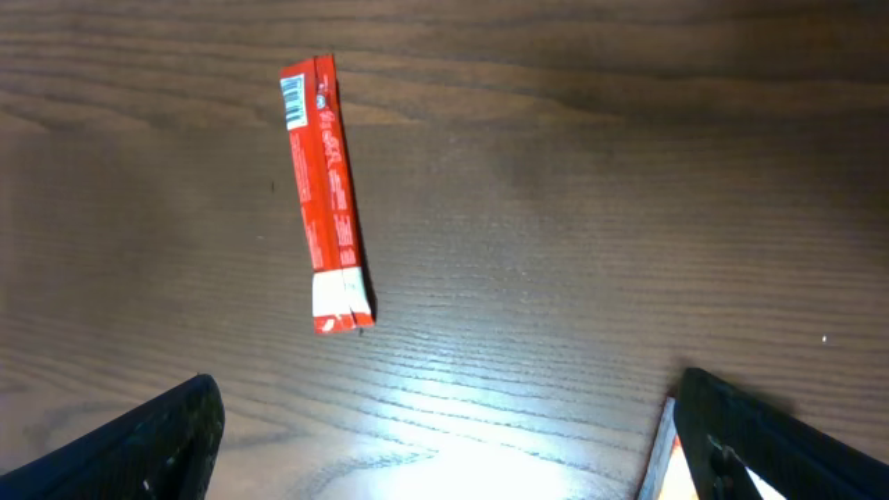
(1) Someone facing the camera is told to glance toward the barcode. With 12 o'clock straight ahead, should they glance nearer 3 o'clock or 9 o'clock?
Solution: 3 o'clock
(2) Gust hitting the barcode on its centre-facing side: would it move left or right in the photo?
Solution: left
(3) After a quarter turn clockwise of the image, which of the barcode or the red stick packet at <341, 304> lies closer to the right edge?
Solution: the barcode
